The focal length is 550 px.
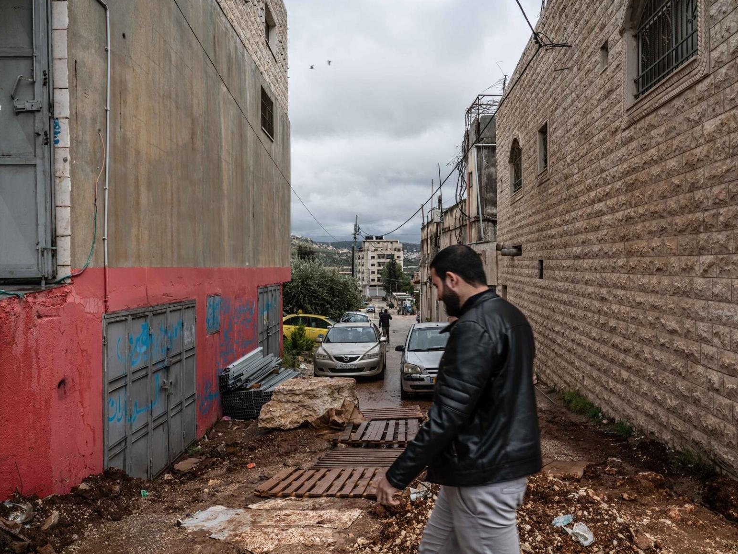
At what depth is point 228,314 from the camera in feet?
33.7

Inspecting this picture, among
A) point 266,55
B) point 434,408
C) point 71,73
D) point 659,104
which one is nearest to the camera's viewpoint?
point 434,408

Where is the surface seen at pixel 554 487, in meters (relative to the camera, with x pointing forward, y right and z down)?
(4.65, 1.57, 1.77)

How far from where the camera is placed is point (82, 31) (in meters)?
5.14

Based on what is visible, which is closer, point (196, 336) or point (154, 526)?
point (154, 526)

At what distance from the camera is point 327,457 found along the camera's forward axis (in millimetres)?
7387

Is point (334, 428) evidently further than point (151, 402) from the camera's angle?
Yes

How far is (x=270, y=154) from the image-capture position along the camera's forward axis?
14.6 m

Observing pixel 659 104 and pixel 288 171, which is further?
pixel 288 171

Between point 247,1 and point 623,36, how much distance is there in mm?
8217

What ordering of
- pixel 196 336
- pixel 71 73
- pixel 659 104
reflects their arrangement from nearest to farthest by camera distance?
pixel 71 73 < pixel 659 104 < pixel 196 336

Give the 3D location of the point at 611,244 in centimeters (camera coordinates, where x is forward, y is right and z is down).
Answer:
(789, 346, -47)

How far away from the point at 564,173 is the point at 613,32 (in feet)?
9.62

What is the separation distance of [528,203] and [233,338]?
7.70 meters

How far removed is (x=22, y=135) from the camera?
481cm

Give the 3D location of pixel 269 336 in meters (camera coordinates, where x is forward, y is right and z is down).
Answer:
(14.52, -2.61, 1.57)

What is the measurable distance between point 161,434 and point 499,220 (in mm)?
12994

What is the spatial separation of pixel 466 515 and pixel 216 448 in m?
6.25

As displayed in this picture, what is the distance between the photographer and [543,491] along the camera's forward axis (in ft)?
15.0

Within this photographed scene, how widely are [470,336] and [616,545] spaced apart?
2.32m

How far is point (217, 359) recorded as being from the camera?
31.4ft

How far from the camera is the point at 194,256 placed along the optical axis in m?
8.29

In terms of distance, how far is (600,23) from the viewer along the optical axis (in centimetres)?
840
